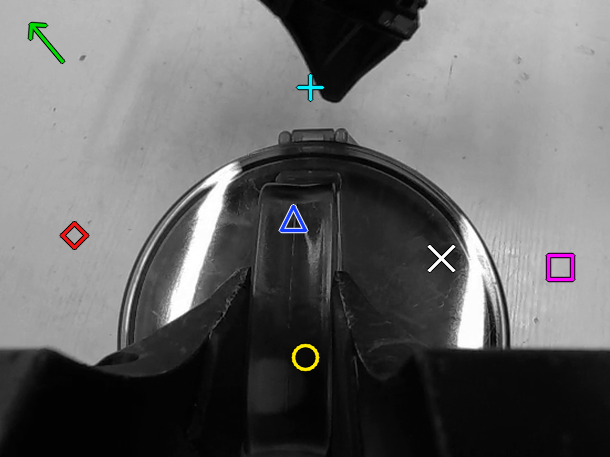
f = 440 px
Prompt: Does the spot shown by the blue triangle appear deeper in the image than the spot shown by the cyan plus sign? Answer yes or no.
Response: no

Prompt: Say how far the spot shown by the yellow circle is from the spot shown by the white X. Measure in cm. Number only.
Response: 7.1

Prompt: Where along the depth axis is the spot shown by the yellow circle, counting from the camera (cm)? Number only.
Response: 11.7

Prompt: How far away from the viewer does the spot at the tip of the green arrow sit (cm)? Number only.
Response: 41.6

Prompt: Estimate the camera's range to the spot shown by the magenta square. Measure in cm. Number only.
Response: 29.4

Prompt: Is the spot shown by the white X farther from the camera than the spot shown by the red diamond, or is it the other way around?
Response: spot shown by the red diamond

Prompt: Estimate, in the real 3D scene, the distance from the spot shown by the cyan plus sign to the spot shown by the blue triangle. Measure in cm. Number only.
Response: 25.0

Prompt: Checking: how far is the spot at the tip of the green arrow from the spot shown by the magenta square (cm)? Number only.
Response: 50.5

